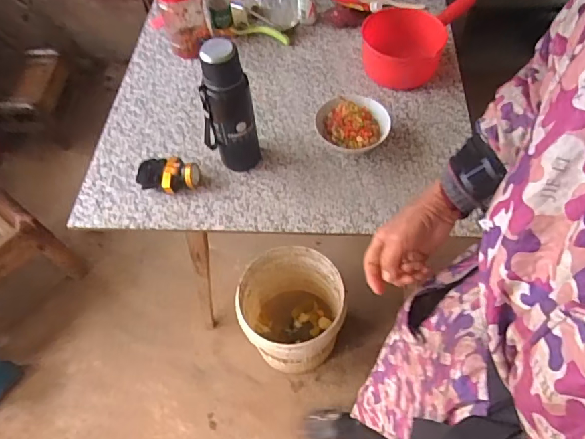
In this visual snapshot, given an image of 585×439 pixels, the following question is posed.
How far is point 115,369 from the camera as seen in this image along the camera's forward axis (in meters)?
1.37

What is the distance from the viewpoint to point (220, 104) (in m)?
0.78

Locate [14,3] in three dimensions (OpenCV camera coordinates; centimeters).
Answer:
(-106.5, -83.1, 182.5)

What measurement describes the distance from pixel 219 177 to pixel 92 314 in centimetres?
81.4

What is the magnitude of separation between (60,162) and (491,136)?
68.25 inches

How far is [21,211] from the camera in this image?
1.31 metres

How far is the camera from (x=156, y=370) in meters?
1.37

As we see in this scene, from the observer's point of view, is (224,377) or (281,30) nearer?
(281,30)

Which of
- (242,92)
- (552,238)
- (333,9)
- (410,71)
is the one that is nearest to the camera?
(552,238)

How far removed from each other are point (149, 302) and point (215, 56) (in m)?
0.97

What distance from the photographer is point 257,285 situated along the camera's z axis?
131.3 cm

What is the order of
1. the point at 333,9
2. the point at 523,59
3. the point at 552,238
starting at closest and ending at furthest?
the point at 552,238, the point at 333,9, the point at 523,59

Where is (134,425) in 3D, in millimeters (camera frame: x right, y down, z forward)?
(-431, 565, 1283)

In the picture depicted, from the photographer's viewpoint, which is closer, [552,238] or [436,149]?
[552,238]

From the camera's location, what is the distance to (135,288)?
1501mm

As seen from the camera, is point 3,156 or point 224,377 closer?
point 224,377

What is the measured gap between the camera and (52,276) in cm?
148.5

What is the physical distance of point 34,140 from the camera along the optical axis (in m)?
1.80

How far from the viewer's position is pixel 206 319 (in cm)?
143.4

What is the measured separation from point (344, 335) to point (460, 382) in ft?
3.32

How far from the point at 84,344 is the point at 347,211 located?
3.244 feet

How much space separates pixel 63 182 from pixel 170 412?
39.20 inches

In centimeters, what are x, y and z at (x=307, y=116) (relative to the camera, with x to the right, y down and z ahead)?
(3.3, -22.6, 100.8)
